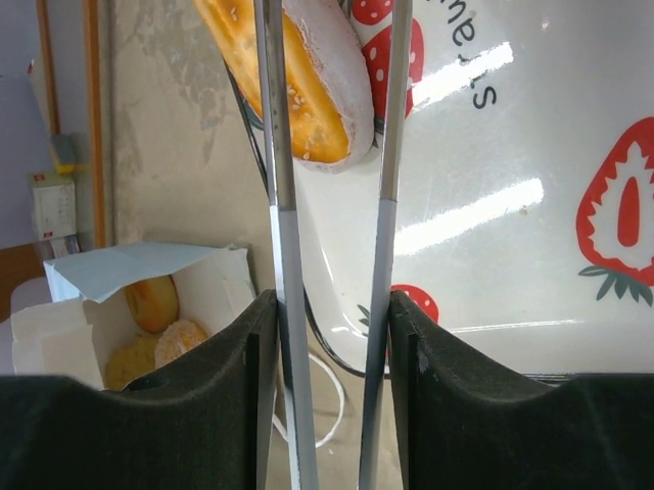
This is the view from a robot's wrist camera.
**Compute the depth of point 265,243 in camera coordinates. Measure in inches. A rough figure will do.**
I'd say 14 inches.

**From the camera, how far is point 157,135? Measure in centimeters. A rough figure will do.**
The camera is 46 centimeters from point 157,135.

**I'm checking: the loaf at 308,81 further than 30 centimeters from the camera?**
no

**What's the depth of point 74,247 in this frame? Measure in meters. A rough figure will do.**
Its depth is about 0.73 meters.

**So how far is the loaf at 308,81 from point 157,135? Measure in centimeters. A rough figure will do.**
Around 29 centimeters.

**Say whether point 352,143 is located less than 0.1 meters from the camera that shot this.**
no

